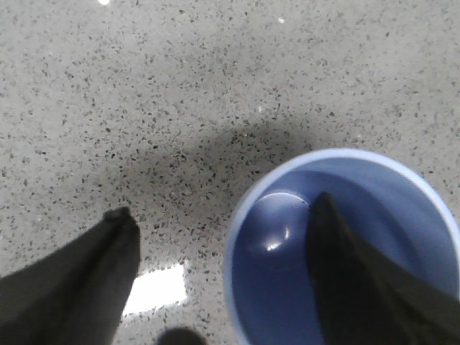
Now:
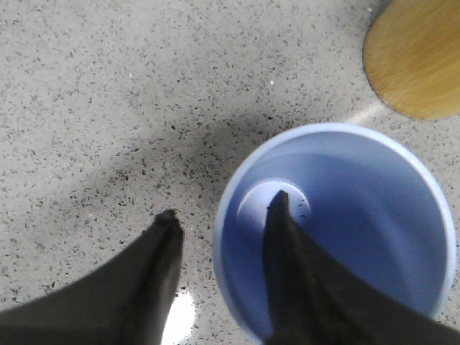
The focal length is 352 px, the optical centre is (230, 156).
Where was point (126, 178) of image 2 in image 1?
[399, 114]
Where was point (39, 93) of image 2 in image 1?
[345, 12]
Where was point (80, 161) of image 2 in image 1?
[363, 85]
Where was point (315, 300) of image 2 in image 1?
on the gripper
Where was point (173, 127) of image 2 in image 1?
[454, 84]
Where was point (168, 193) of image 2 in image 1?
[433, 142]
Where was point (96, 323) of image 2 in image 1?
on the gripper
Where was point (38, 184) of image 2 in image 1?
[321, 92]
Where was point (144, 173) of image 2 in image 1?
[415, 116]
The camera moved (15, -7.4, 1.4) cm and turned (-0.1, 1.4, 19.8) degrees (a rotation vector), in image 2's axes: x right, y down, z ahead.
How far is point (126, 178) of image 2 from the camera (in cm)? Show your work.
Same point in image 1: (399, 114)
Lens distortion: small
With the camera's turn undone = (399, 114) rotated by (0.1, -1.4, -19.8) degrees = (365, 61)
Disparity in x = 365 − 126 = 239 px
Pixels from centre = 365 − 230 = 135 px
Depth = (focal length × move right − pixels from centre × move ahead) ÷ disparity = (352 × 15 − 135 × 1.4) ÷ 239 = (5280 − 189) ÷ 239 = 5091 ÷ 239 = 21.3 cm
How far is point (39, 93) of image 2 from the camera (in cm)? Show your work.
Same point in image 1: (345, 12)
Lens distortion: small
With the camera's turn undone = (345, 12) rotated by (0.1, -1.4, -19.8) degrees = (281, -17)
Disparity in x = 281 − 39 = 242 px
Pixels from centre = 281 − 230 = 51 px
Depth = (focal length × move right − pixels from centre × move ahead) ÷ disparity = (352 × 15 − 51 × 1.4) ÷ 242 = (5280 − 71.4) ÷ 242 = 5208.6 ÷ 242 = 21.5 cm
